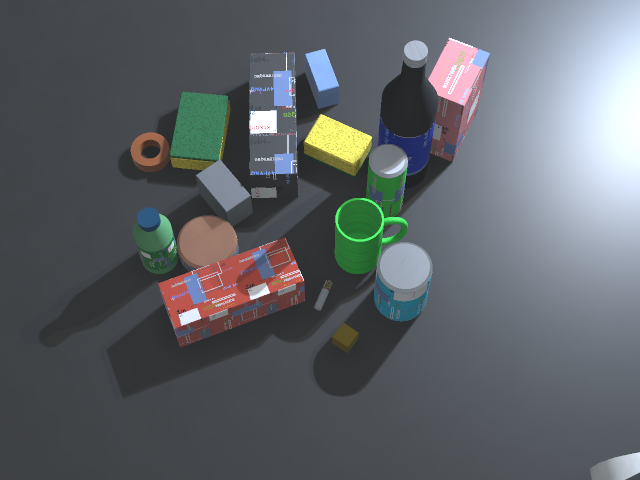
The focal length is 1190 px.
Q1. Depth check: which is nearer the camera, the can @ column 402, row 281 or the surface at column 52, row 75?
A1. can @ column 402, row 281

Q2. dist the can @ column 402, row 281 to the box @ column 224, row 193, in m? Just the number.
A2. 0.29

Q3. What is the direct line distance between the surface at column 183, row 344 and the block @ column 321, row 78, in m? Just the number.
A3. 0.45

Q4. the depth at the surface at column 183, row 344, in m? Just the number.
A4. 1.64

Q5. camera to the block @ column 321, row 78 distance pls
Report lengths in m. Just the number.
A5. 1.77

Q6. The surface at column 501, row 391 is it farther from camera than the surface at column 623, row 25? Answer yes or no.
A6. No.

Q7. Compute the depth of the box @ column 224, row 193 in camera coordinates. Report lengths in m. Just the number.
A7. 1.68

